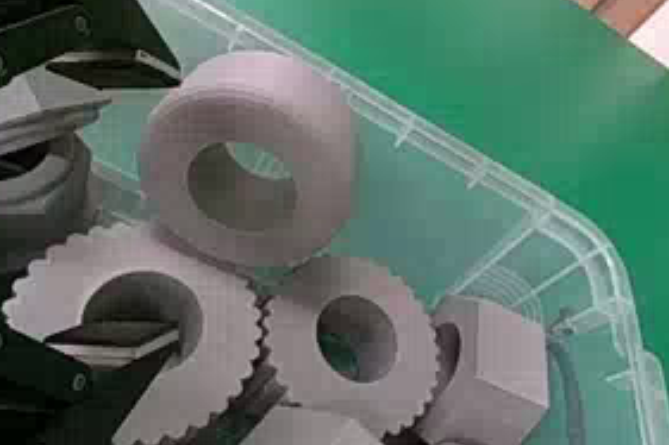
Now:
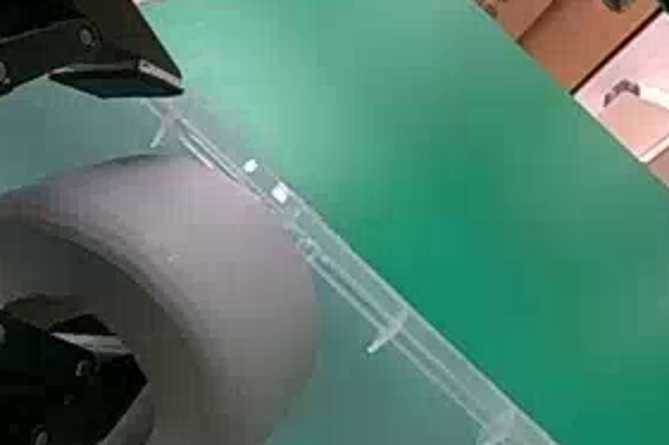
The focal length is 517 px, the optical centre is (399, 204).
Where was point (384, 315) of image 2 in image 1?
[399, 123]
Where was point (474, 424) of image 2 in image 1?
[464, 175]
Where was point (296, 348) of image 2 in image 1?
[359, 150]
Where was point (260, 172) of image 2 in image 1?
[297, 49]
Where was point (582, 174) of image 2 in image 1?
[495, 5]
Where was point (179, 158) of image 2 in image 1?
[253, 55]
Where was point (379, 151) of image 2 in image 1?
[322, 25]
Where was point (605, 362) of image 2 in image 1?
[541, 153]
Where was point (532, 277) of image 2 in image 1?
[472, 102]
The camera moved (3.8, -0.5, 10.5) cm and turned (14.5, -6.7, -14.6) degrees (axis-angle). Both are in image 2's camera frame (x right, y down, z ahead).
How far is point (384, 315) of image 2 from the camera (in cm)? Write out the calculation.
Match in image 1: (399, 123)
Lens distortion: small
Corrected for the turn = (399, 123) rotated by (-14.5, 6.7, 14.6) degrees = (463, 264)
Shift in x = 463 - 384 = 79 px
Pixels from centre = 463 - 399 = 64 px
Depth = (focal length * move right - pixels from centre * move ahead) / shift = (517 * 3.8 - 64 * 10.5) / 79 = (1964.6 - 672) / 79 = 1292.6 / 79 = 16.4 cm
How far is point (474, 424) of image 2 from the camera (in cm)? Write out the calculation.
Match in image 1: (464, 175)
Lens distortion: small
Corrected for the turn = (464, 175) rotated by (-14.5, 6.7, 14.6) degrees = (517, 333)
Shift in y = 333 - 424 = -91 px
Pixels from centre = 333 - 204 = 129 px
Depth = (focal length * move down - pixels from centre * move ahead) / shift = (517 * (-0.5) - 129 * 10.5) / (-91) = (-258.5 - 1354.5) / (-91) = -1613 / (-91) = 17.7 cm
